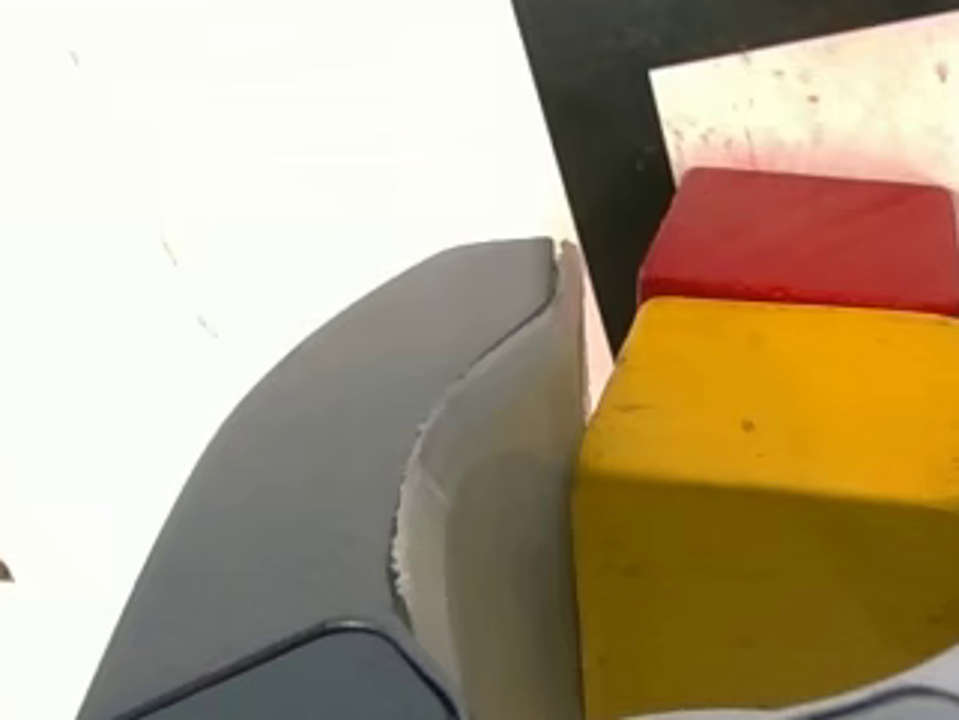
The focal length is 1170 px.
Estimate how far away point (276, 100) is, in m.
0.193
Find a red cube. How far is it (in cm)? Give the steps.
Position in the image: (745, 234)
Opposite edges: (657, 233), (956, 248)
Apparent span = √((956 - 657)² + (248 - 233)²) = 299 px
Real span ≈ 3.9 cm
Depth = focal length × real span / apparent span = 1170 × 3.9 / 299 = 15.3 cm
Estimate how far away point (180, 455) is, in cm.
24.1
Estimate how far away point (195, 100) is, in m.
0.197
